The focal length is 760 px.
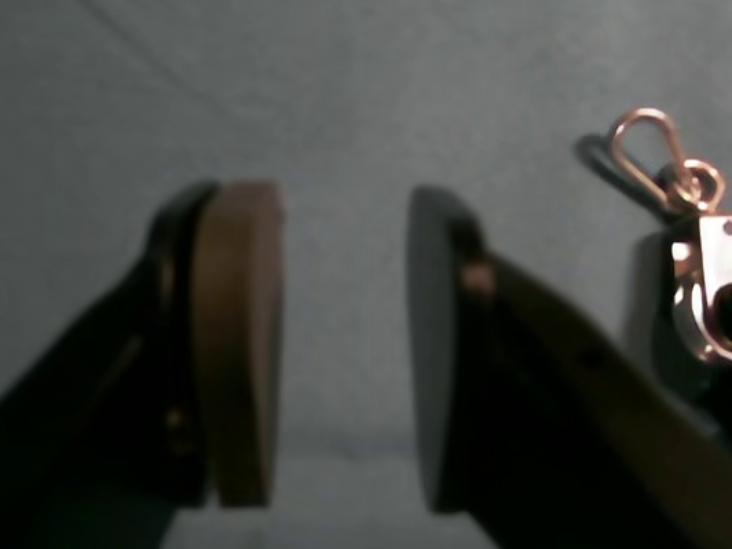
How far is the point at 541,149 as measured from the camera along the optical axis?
22.8 cm

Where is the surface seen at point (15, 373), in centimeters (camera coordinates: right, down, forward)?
(-8.8, 2.5, 18.6)

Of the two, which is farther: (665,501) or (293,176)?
(293,176)

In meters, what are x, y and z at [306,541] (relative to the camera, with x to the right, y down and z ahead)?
(-0.016, 0.072, 0.201)

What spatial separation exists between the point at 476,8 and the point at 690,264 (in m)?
0.098

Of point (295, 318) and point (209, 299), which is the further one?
point (295, 318)

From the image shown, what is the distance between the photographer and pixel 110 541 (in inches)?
3.00

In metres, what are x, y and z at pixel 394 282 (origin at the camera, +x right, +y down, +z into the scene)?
(0.008, 0.002, 0.213)

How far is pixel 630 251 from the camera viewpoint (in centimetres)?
23.3

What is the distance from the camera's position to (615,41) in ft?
0.775

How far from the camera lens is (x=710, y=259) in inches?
8.63

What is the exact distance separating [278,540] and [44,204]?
4.22 inches

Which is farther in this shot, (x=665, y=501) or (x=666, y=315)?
(x=666, y=315)

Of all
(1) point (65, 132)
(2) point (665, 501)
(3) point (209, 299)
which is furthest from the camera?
(1) point (65, 132)

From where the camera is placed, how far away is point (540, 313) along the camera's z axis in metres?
0.085

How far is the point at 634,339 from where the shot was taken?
23.1 centimetres

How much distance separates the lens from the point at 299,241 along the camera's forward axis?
0.680 ft

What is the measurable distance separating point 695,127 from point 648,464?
203 millimetres

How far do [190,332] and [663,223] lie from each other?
0.622ft

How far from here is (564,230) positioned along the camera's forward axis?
228mm

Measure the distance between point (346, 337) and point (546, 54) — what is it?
10.5 centimetres

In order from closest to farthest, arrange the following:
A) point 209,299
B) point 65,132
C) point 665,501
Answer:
point 665,501 < point 209,299 < point 65,132
